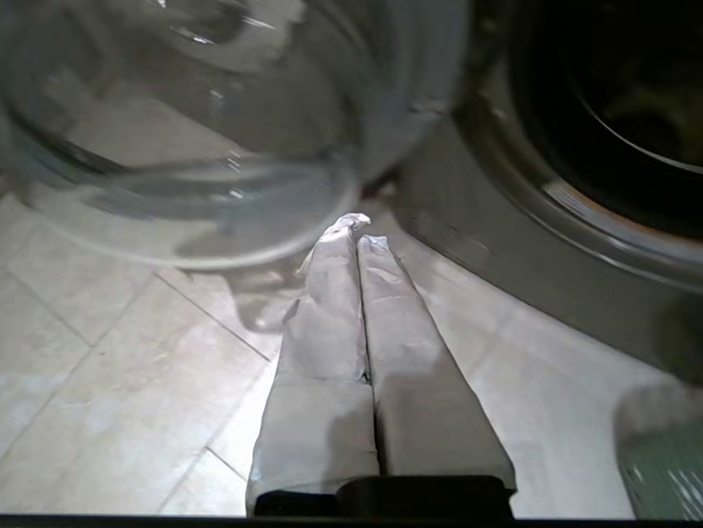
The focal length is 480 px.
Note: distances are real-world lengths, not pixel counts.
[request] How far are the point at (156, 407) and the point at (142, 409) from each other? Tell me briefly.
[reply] Straight line: 1.1 inches.
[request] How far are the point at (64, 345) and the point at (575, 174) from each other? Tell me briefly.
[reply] Straight line: 39.6 inches.
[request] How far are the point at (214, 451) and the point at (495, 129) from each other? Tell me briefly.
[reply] Straight line: 28.9 inches.
